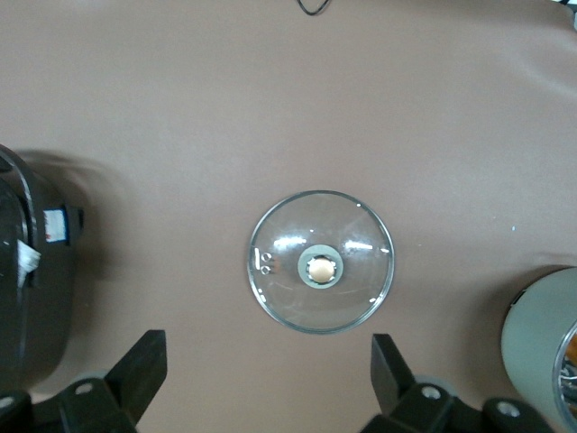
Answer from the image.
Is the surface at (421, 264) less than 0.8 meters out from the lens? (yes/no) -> Yes.
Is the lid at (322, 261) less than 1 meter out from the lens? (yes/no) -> Yes.
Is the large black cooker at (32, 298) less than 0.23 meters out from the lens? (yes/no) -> No.
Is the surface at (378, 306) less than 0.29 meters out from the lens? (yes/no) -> No.
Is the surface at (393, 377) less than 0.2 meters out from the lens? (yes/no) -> Yes.
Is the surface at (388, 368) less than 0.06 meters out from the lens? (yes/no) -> No.
